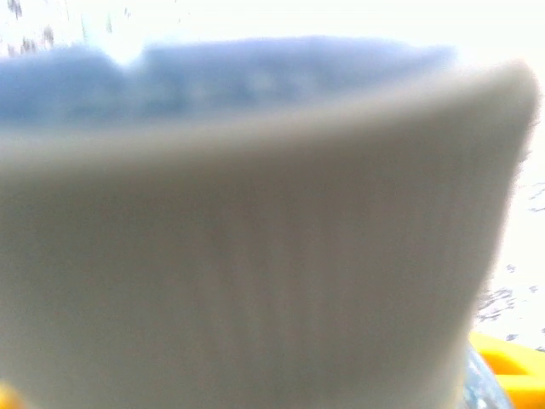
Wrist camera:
Point 490,292 has a depth from the camera of 344 millimeters.
The distance from the camera to point 25,30 exceeds that to point 509,353 by 211 millimeters.
The distance between the lens and point 55,26 is 294 millimeters.
The distance between the lens and point 121,25 is 317 millimeters.
